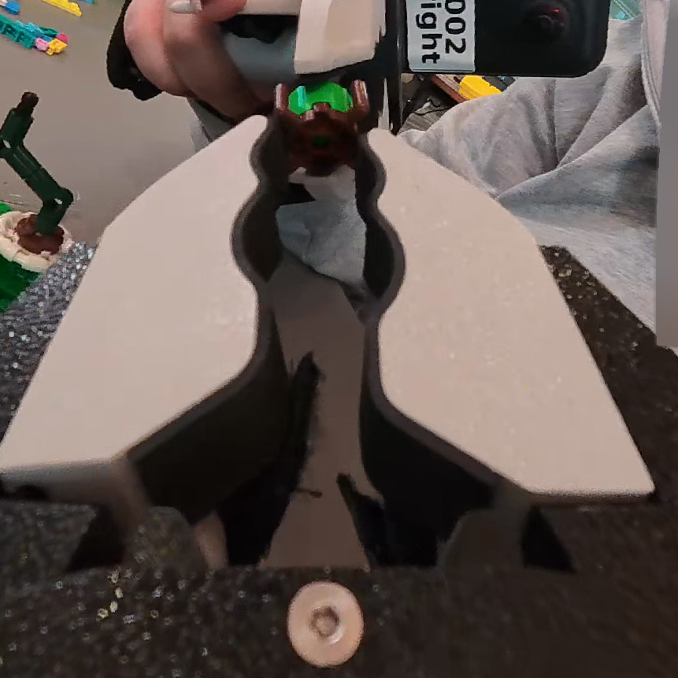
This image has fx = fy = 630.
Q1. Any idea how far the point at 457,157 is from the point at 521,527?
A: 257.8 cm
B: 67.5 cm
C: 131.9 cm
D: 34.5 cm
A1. D

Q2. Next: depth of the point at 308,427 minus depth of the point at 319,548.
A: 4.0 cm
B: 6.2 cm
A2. A

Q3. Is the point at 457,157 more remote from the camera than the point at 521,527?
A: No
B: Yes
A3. B

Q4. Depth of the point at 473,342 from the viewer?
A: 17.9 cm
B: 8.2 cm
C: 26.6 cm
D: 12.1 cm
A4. B

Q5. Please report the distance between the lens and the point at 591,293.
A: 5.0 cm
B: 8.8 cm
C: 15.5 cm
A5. B

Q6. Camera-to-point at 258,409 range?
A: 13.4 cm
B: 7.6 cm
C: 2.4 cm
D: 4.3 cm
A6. B

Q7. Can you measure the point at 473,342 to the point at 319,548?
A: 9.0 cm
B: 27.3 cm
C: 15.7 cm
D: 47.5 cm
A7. C

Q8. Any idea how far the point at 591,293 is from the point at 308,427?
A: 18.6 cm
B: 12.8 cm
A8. A

